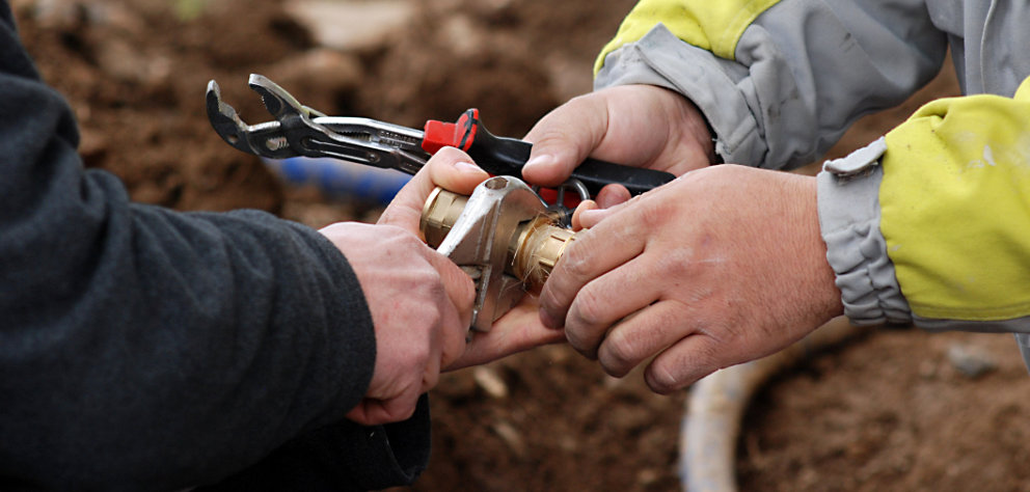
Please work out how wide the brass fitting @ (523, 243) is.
roughly 3.7cm

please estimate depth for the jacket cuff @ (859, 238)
roughly 50.5cm

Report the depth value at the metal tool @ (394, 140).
roughly 61.2cm

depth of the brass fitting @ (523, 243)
roughly 57.3cm

